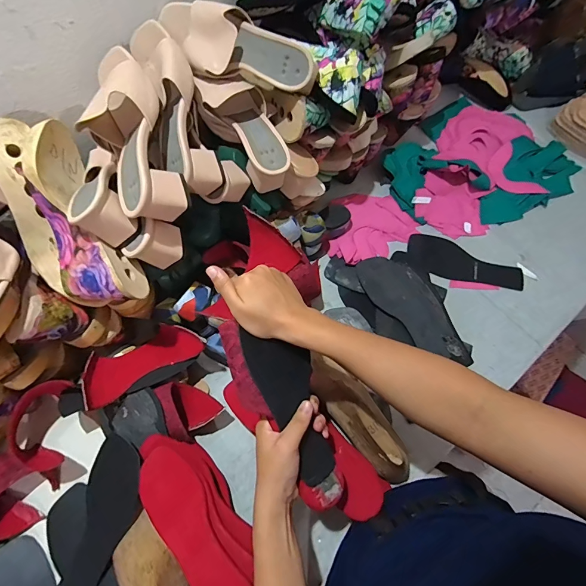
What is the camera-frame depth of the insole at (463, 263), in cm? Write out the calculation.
Edges: (407, 246), (523, 283)
Physical size across the line of sight ≈ 22.1 cm
Apparent size = √((523 − 407)² + (283 − 246)²) = 122 px
Focal length ≈ 360 px
Depth = focal length × physical size ÷ apparent size = 360 × 22.1 ÷ 122 = 65.2 cm
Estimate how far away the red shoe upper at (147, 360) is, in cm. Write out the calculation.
Edges: (82, 397), (197, 336)
Physical size across the line of sight ≈ 18.9 cm
Apparent size = √((197 − 82)² + (397 − 336)²) = 130 px
Depth = focal length × physical size ÷ apparent size = 360 × 18.9 ÷ 130 = 52.3 cm
